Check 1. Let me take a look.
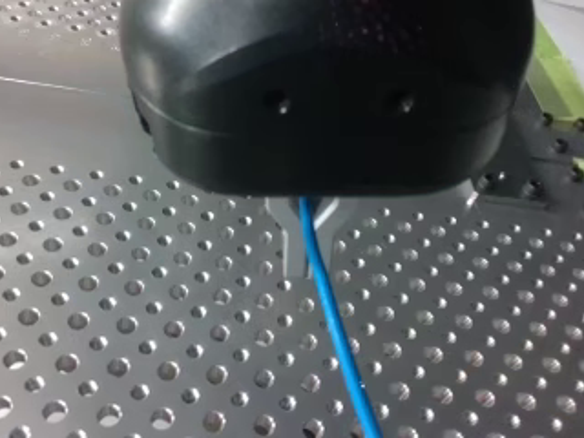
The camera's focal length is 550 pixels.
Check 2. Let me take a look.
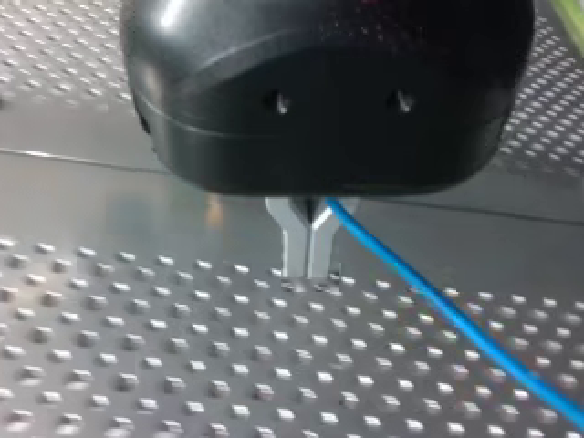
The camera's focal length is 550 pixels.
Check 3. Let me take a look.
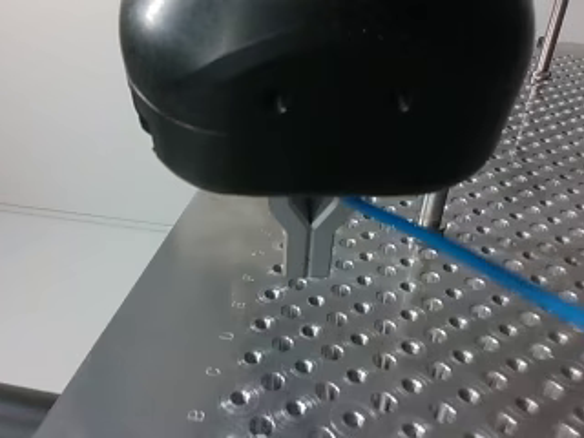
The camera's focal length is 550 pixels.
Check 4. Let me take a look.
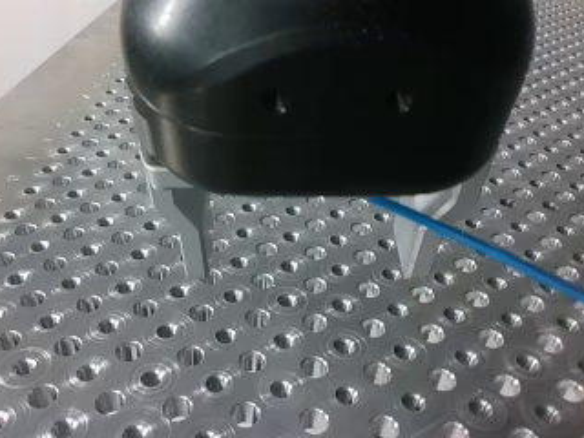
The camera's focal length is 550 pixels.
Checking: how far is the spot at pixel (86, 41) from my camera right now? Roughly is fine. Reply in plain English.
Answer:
In this image, the depth of the spot at pixel (86, 41) is roughly 0.43 m.
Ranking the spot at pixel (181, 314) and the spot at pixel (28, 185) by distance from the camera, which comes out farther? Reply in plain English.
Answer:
Between the spot at pixel (181, 314) and the spot at pixel (28, 185), the one lying at greater depth is the spot at pixel (28, 185).
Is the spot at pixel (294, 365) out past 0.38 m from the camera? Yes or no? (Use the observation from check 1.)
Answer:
no
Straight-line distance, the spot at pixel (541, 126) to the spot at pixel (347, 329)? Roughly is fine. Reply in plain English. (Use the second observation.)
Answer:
The direct distance between the spot at pixel (541, 126) and the spot at pixel (347, 329) works out to 0.28 m.
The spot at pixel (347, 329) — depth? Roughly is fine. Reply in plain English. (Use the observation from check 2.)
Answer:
Looking through the camera, the spot at pixel (347, 329) is about 0.28 m away.
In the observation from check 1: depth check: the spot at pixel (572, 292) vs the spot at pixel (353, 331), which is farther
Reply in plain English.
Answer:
Of the spot at pixel (572, 292) and the spot at pixel (353, 331), the camera is farther from the spot at pixel (572, 292).
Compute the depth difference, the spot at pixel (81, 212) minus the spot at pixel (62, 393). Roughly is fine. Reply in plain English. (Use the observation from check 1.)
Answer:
The range offset of the spot at pixel (81, 212) beyond the spot at pixel (62, 393) is 0.06 m.
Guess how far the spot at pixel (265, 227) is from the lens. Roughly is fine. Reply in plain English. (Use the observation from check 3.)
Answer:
The spot at pixel (265, 227) sits 0.30 m from the camera.
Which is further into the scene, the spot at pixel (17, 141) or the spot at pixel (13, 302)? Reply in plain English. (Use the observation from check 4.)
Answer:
Between the spot at pixel (13, 302) and the spot at pixel (17, 141), the one that lies farther from the camera is the spot at pixel (17, 141).
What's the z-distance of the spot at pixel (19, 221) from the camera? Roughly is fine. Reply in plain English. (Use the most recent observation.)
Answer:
The z-distance from the camera to the spot at pixel (19, 221) is 0.23 m.
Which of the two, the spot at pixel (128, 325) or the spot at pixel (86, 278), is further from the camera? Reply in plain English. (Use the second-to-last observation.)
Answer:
Of the two, the spot at pixel (128, 325) and the spot at pixel (86, 278), the farther is the spot at pixel (86, 278).
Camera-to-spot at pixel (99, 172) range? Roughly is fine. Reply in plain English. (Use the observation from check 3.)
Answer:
The distance from the camera to the spot at pixel (99, 172) comes out to 1.44 m.
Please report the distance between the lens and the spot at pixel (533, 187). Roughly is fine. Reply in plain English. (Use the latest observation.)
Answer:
The distance between the lens and the spot at pixel (533, 187) is 0.29 m.
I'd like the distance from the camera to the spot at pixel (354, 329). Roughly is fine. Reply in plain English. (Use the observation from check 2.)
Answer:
The camera is separated from the spot at pixel (354, 329) by 0.29 m.
